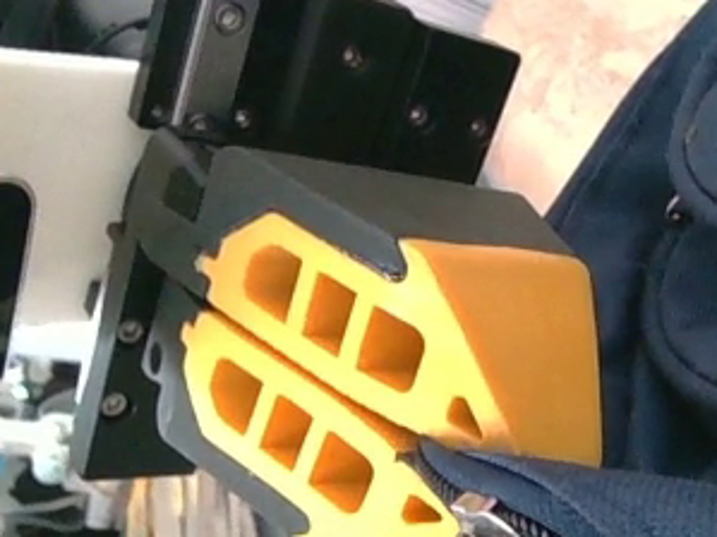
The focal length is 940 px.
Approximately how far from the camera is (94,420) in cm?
16.7

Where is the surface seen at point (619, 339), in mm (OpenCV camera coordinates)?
(52, 14, 182)

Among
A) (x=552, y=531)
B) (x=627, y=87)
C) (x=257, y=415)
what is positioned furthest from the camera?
(x=627, y=87)

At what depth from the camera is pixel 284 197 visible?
0.14 m

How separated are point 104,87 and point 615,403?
0.11 m

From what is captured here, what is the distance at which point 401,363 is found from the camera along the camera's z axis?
13.1 cm

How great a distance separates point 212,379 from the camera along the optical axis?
0.15 meters

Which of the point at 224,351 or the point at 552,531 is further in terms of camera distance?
the point at 224,351

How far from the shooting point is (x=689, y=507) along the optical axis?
9.4 cm

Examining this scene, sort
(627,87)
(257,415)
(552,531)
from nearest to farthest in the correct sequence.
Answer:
(552,531), (257,415), (627,87)

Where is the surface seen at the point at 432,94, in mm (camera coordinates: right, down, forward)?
(14, -32, 175)

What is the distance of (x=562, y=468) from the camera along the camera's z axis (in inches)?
4.28

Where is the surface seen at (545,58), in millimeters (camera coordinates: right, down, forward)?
(116, -129, 576)

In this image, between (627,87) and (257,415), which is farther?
(627,87)

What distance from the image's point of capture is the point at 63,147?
165 mm

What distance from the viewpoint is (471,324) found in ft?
0.40

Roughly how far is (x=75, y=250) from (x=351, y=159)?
5.1cm

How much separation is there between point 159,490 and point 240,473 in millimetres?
769

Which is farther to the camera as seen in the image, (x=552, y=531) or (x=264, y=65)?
(x=264, y=65)

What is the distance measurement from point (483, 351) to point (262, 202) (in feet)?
0.13

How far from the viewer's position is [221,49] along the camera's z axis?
16.2 cm

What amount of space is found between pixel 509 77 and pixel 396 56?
0.082ft

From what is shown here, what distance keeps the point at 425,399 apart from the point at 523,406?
0.01 metres
